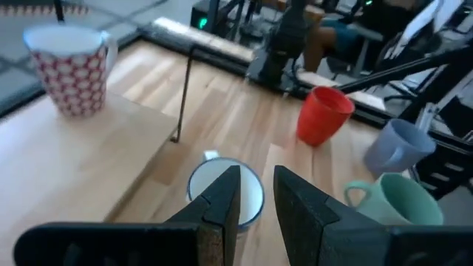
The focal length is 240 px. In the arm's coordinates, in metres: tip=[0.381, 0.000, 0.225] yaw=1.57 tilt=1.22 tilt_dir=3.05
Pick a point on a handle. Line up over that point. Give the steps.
Handle: at (360, 185)
Going straight down, the gripper lands: below the picture
Gap right in the picture: about 0.210 m
Gap up in the picture: about 0.146 m
Picture right, in the arm's axes = (cos(yaw), sin(yaw)) = (cos(1.57), sin(1.57)) = (0.001, 1.000)
Picture up, in the arm's axes = (-sin(yaw), cos(yaw)) = (-1.000, 0.001)
Move = gap right * picture right + gap up * picture up = 0.210 * (0.001, 1.000) + 0.146 * (-1.000, 0.001) = (-0.146, 0.210) m
Goal = tip + move = (0.381, 0.000) + (-0.146, 0.210) = (0.235, 0.210) m
Distance to move = sqrt((-0.146)^2 + 0.210^2) = 0.256 m
Lined up before moving (within 0.02 m)? 0.256 >= 0.02, so no
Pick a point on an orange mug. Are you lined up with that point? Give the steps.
Orange mug: at (327, 110)
Going straight down, the gripper lands: below the picture
Gap right in the picture: about 0.190 m
Gap up in the picture: about 0.294 m
Picture right, in the arm's axes = (cos(yaw), sin(yaw)) = (cos(1.57), sin(1.57)) = (0.001, 1.000)
Picture up, in the arm's axes = (-sin(yaw), cos(yaw)) = (-1.000, 0.001)
Move = gap right * picture right + gap up * picture up = 0.190 * (0.001, 1.000) + 0.294 * (-1.000, 0.001) = (-0.294, 0.190) m
Goal = tip + move = (0.381, 0.000) + (-0.294, 0.190) = (0.087, 0.190) m
Distance to move = sqrt((-0.294)^2 + 0.190^2) = 0.350 m
Lined up (within 0.02 m)? 0.350 >= 0.02, so no
